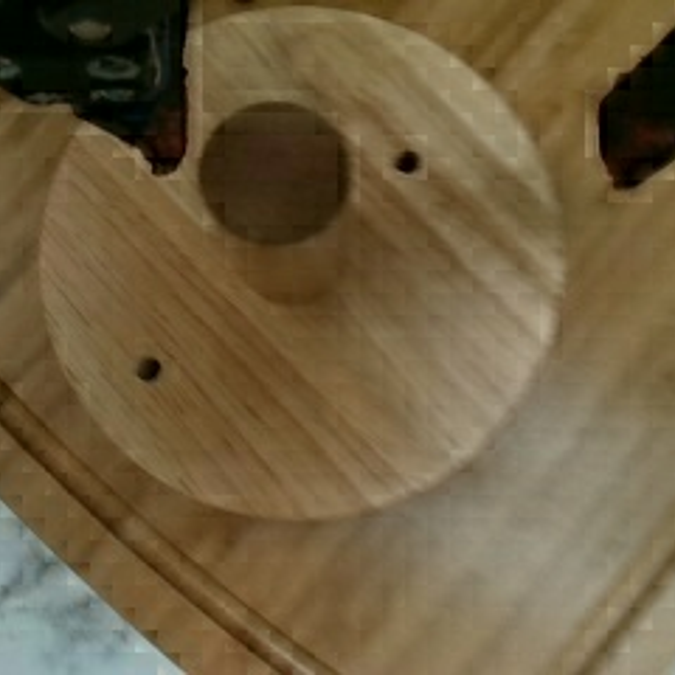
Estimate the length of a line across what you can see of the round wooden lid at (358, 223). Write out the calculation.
Real span: about 13.9 cm
Edge pixels: (114, 437), (501, 98)
Apparent span = sqrt((501 - 114)^2 + (437 - 98)^2) = 514 px
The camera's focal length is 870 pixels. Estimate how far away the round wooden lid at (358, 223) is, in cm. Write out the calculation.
Distance = focal length * real span / apparent span = 870 * 13.9 / 514 = 23.5 cm
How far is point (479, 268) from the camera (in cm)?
22.9
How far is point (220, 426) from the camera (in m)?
0.23
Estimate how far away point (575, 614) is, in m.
0.24
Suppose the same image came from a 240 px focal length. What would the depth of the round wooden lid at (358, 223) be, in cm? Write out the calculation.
Distance = focal length * real span / apparent span = 240 * 13.9 / 514 = 6.5 cm
